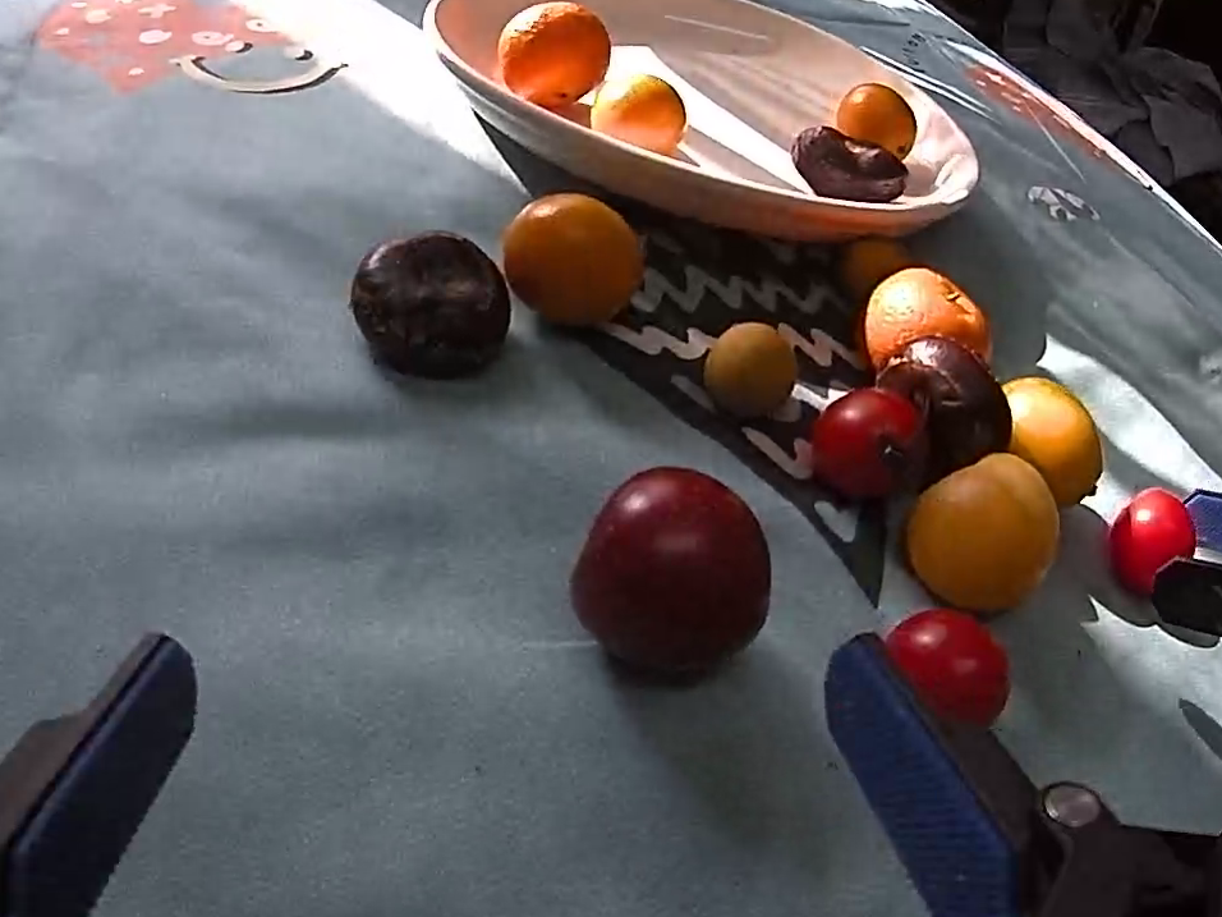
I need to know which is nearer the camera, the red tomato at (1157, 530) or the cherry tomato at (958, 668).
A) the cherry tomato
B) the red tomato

A)

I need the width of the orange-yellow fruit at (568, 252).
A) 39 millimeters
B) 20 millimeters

A)

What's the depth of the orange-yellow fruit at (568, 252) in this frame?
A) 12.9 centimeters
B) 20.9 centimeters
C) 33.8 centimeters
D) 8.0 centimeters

B)

